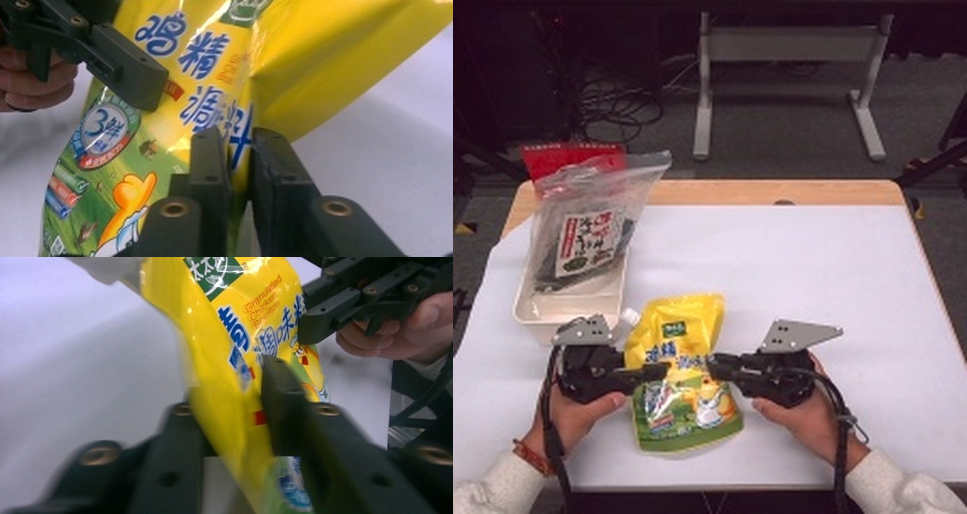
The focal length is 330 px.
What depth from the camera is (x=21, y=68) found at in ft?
0.641

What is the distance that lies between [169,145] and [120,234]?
40mm

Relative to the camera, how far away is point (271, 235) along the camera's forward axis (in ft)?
0.261

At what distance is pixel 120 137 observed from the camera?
0.161 meters

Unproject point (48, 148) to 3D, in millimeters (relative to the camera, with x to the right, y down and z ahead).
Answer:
(-140, 16, 254)

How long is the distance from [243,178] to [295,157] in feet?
0.057

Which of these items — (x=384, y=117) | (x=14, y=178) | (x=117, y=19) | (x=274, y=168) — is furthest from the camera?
(x=14, y=178)

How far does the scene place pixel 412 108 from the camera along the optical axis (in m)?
0.214

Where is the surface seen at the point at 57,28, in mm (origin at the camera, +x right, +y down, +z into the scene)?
(-78, -46, 150)

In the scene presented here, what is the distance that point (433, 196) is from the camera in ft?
0.548

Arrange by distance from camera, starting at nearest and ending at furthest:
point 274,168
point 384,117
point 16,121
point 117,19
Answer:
point 274,168 < point 117,19 < point 384,117 < point 16,121

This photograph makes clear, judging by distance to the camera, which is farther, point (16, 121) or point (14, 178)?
point (16, 121)

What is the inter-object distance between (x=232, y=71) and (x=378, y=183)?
104 mm

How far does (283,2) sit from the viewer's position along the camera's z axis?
0.122m

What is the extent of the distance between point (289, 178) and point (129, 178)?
0.087m

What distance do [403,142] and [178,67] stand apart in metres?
0.134

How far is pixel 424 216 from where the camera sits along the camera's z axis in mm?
160

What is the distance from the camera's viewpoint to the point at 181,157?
0.414 ft

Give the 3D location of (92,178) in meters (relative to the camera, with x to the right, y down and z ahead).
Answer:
(-0.066, 0.024, 0.161)

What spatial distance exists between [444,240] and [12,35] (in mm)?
217

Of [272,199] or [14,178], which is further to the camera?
[14,178]

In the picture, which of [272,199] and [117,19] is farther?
[117,19]

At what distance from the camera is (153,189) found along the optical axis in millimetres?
128
